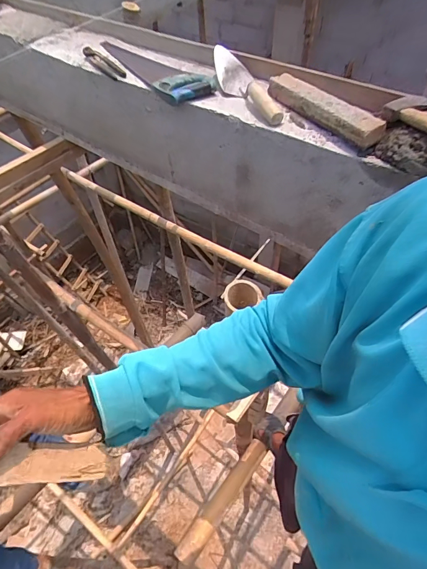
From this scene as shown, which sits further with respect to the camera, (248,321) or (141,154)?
(141,154)

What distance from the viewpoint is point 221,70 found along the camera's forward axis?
0.923 meters

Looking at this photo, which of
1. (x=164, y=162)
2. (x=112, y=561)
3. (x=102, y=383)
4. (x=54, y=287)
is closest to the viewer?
(x=102, y=383)

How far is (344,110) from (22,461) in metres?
0.792

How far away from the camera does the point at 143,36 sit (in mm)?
1053

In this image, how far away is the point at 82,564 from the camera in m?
1.838

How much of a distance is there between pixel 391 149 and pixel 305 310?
498mm

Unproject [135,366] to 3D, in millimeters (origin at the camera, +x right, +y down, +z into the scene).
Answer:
(-85, 90, 396)

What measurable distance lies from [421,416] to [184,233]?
206.4 centimetres

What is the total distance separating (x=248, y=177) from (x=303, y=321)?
0.669m

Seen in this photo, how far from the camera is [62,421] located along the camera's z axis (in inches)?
13.40

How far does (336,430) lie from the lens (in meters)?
0.325

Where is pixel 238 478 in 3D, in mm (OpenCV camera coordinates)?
(91, 703, 1307)

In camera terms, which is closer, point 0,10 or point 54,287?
point 0,10

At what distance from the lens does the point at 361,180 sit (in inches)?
29.22

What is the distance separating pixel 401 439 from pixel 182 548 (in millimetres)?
1258

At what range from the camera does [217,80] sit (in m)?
0.911

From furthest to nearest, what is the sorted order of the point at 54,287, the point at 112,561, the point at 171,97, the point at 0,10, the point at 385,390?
the point at 112,561, the point at 54,287, the point at 0,10, the point at 171,97, the point at 385,390

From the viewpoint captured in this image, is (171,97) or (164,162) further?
(164,162)

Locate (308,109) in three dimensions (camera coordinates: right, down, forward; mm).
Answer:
(207, -380, 785)

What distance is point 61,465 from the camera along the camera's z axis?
14.22 inches

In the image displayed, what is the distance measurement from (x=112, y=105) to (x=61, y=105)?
0.319 meters

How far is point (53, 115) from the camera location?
1.359 metres
